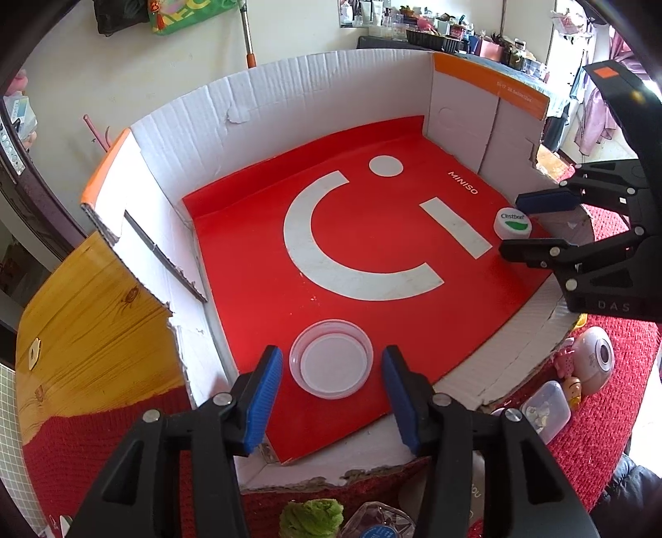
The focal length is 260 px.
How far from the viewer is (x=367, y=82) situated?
0.17 metres

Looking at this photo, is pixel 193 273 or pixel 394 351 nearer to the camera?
pixel 394 351

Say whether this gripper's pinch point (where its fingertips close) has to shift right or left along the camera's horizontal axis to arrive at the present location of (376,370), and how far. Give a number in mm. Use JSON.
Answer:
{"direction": "right", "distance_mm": 23}

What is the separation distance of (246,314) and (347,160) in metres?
0.17

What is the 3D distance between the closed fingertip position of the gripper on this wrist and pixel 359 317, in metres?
0.03

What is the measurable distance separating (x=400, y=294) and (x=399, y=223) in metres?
0.06

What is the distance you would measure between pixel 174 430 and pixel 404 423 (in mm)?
79

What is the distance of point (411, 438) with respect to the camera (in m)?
0.07

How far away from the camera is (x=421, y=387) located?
8.5 centimetres

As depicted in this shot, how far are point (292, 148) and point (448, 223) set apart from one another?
0.473 ft

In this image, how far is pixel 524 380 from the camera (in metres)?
0.08

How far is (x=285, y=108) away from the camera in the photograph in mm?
164

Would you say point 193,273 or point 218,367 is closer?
point 218,367

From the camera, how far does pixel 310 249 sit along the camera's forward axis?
0.567 ft

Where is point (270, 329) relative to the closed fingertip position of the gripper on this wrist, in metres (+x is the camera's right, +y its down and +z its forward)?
(-0.036, -0.010, 0.015)

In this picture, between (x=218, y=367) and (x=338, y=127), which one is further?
(x=338, y=127)

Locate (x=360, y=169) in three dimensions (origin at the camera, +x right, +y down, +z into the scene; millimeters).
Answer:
(27, -108, 214)

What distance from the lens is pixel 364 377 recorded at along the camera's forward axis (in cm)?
11.8

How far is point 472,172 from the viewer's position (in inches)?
8.10

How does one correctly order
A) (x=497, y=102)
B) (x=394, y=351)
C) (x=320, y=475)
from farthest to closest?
(x=497, y=102)
(x=394, y=351)
(x=320, y=475)

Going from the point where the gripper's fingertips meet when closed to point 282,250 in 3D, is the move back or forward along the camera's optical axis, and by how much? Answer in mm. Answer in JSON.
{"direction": "forward", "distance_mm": 44}

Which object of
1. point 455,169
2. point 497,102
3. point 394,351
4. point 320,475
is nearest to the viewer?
point 320,475

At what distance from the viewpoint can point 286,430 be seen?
0.365ft

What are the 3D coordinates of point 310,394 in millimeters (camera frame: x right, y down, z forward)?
(-10, 54, 121)

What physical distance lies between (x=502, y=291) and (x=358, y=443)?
12.9cm

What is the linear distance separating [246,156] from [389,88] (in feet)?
0.48

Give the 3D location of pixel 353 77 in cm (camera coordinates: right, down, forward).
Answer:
(1.9, -18.0, 16.2)
